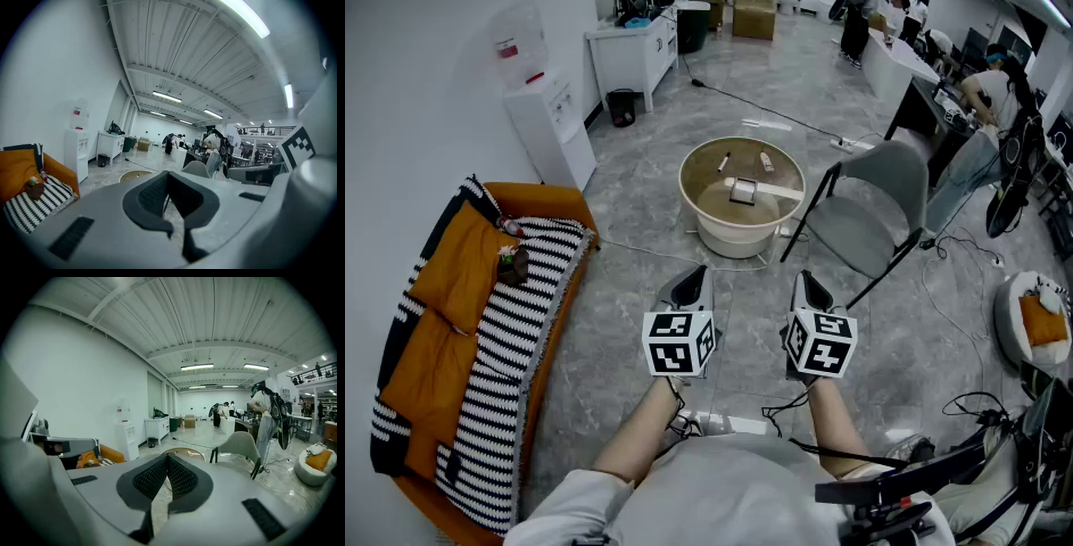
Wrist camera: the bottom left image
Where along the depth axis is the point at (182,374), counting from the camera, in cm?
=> 375.7 cm
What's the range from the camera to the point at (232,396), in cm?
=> 465.0 cm
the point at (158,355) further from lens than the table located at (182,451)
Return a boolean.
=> True
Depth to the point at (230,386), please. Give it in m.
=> 4.577 m
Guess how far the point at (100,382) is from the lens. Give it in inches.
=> 44.1 in
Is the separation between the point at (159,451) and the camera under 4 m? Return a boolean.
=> True
